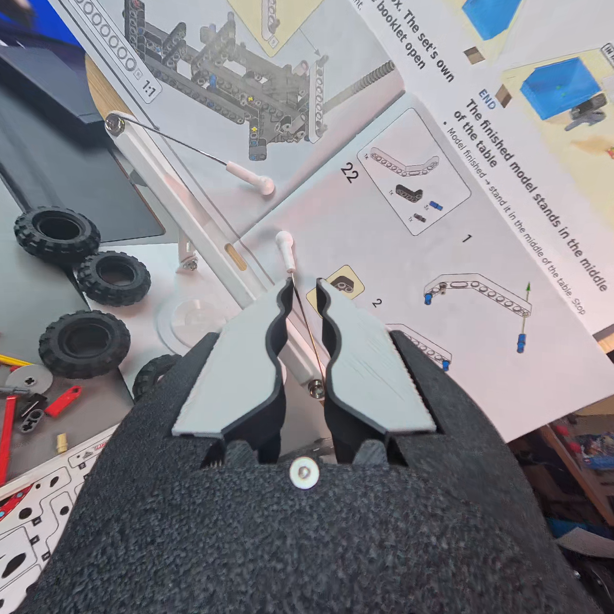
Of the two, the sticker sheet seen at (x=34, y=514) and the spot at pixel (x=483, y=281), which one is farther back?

sticker sheet seen at (x=34, y=514)

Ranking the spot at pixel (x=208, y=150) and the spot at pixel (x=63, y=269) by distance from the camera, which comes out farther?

spot at pixel (x=63, y=269)

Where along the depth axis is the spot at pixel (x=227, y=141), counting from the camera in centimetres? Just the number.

15.0

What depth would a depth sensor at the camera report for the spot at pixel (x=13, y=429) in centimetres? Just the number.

17.6

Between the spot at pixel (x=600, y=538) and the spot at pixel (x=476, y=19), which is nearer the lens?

spot at pixel (x=476, y=19)

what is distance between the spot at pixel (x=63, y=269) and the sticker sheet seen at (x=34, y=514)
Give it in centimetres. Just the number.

19.0

